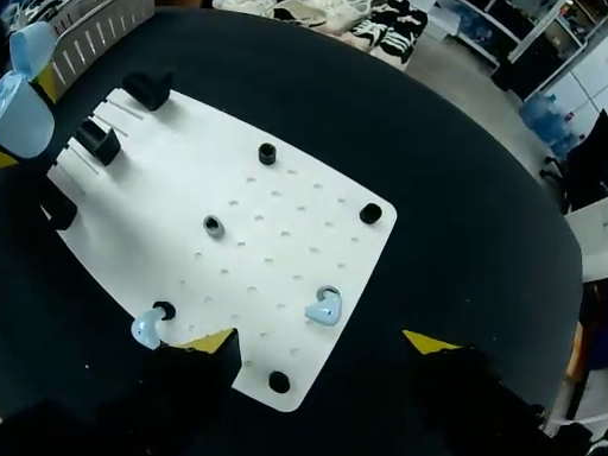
What's the camera's distance to pixel (287, 157)? Use inches. Number only. 6.8
Where along the depth axis is pixel (297, 202), counting from the camera? Use inches. Number only. 6.5
Compute the depth of pixel (172, 95) in camera coordinates. Use inches. Number only. 7.1
How much distance separates the camera from pixel (454, 227)? Use inches. Number only. 7.4
How far off is pixel (277, 228) from whoever took this picture? Use inches. Number only. 6.2
Pixel (172, 95) and pixel (454, 227): distance? Use inches. Number only. 10.7
Between pixel (350, 216) and pixel (418, 50), what's closest to the camera? pixel (350, 216)
